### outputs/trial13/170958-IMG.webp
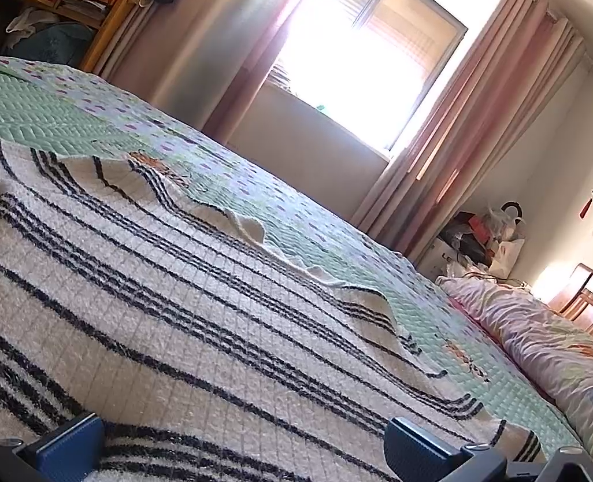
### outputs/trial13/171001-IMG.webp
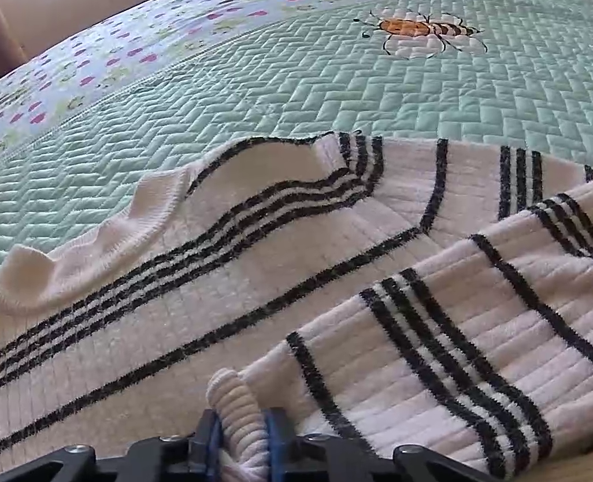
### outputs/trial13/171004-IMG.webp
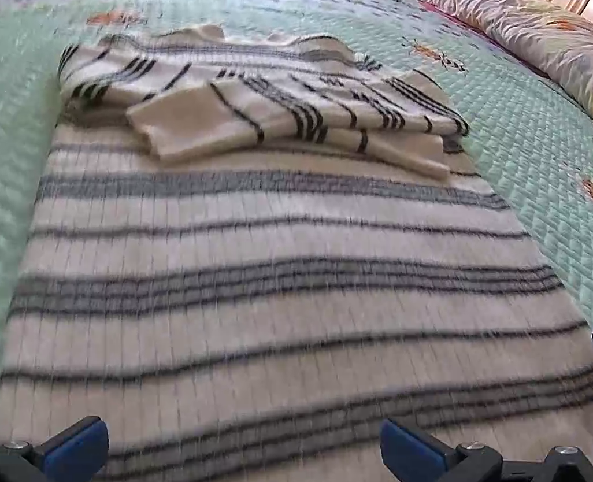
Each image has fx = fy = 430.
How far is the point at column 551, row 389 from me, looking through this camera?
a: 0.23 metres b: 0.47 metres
a
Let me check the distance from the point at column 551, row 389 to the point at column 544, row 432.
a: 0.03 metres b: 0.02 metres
a
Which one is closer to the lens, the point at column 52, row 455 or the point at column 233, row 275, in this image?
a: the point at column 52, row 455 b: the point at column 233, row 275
a
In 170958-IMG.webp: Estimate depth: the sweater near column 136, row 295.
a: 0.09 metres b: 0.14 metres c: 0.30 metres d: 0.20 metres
d
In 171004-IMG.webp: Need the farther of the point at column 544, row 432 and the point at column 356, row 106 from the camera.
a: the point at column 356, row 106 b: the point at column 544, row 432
a
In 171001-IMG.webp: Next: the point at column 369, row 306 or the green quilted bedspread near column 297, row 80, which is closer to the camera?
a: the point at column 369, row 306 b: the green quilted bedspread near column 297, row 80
a
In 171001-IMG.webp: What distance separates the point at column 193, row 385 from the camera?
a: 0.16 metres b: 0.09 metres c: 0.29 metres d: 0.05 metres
a
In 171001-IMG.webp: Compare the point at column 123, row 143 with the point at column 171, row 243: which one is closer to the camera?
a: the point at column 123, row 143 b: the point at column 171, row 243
b
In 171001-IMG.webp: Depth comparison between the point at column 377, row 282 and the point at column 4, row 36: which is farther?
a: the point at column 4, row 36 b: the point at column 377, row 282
a
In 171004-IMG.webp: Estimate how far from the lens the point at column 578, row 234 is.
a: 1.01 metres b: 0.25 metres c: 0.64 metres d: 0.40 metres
d
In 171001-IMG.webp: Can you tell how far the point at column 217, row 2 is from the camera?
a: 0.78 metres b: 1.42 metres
a
